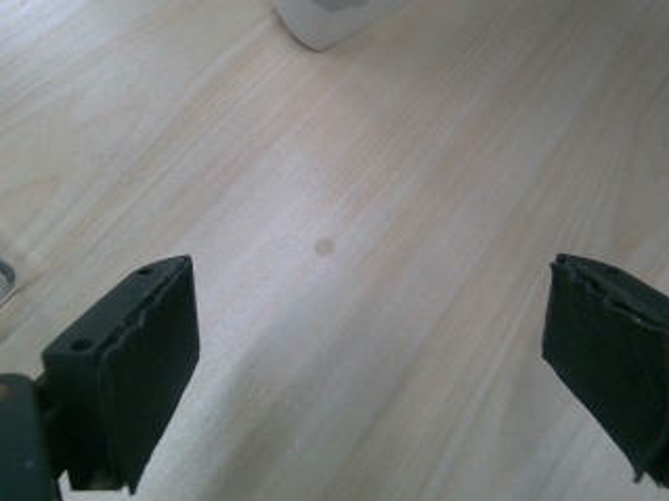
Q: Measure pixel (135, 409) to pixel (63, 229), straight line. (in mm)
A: 97mm
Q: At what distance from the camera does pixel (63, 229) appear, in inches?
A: 5.6in
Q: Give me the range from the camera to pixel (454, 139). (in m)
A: 0.165m
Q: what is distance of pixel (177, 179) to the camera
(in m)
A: 0.152m
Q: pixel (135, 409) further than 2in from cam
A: yes
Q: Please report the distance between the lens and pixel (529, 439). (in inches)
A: 5.0in
